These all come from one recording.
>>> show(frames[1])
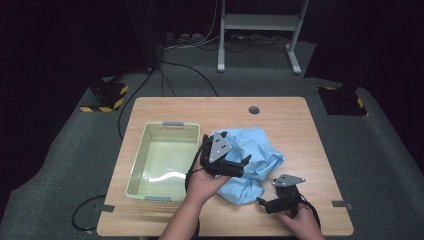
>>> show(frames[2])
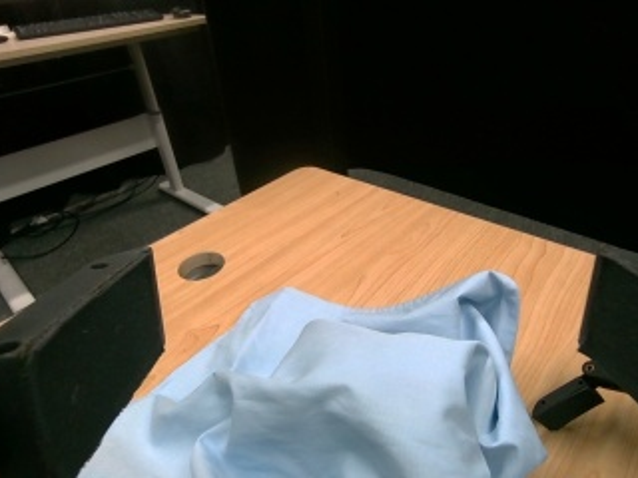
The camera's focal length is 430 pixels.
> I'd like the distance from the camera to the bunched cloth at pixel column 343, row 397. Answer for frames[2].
19.6 centimetres
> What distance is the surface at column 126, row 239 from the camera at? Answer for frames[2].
174.6 centimetres
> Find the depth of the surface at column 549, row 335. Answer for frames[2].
35.1 centimetres
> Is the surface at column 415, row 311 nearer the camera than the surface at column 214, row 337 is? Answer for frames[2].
yes
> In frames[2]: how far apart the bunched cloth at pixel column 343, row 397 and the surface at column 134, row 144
185.9 centimetres
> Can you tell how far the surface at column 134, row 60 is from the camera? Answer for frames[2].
169.5 centimetres
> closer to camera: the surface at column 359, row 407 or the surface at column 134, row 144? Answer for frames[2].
the surface at column 359, row 407
